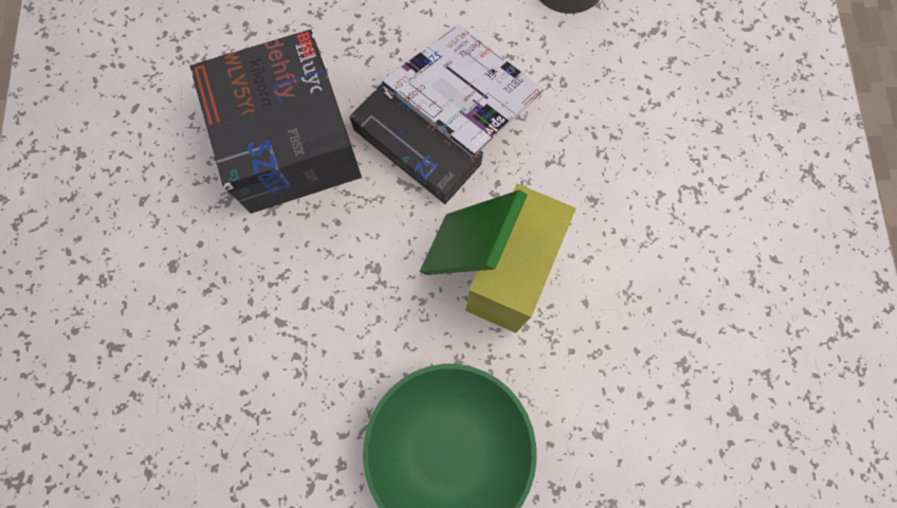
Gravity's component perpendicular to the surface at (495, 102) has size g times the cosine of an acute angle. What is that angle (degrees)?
17 deg

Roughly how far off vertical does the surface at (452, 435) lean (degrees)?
90 deg

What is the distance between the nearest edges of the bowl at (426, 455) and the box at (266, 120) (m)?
0.14m

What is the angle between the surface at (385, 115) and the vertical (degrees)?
90 deg

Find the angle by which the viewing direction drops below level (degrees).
76 deg

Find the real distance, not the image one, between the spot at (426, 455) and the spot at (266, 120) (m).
0.23m

